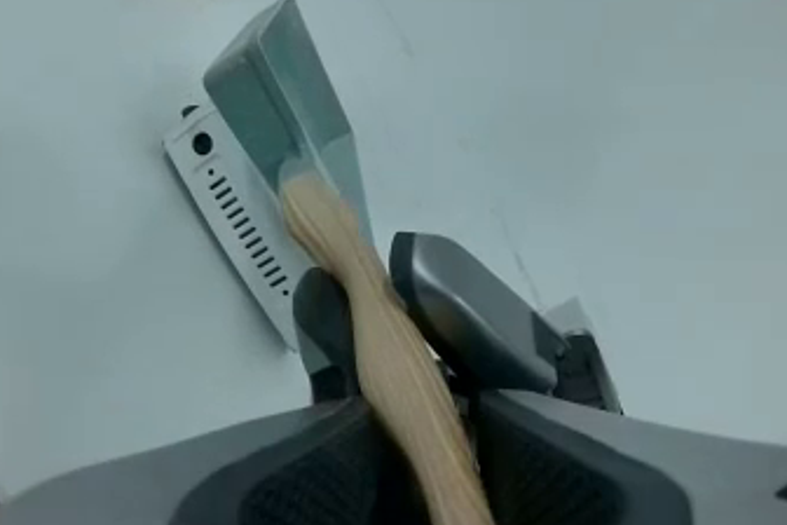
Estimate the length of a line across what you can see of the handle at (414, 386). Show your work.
Physical size ≈ 2.4 cm
Edge pixels: (370, 405), (442, 376)
Apparent size = √((442 − 370)² + (405 − 376)²) = 78 px
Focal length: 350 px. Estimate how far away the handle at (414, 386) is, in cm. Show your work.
Depth = focal length × physical size / apparent size = 350 × 2.4 / 78 = 10.8 cm
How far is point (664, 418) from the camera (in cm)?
74.1
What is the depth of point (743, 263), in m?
0.69
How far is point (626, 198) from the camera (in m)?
0.66
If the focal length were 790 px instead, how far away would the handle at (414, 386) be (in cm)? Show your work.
Depth = focal length × physical size / apparent size = 790 × 2.4 / 78 = 24.3 cm
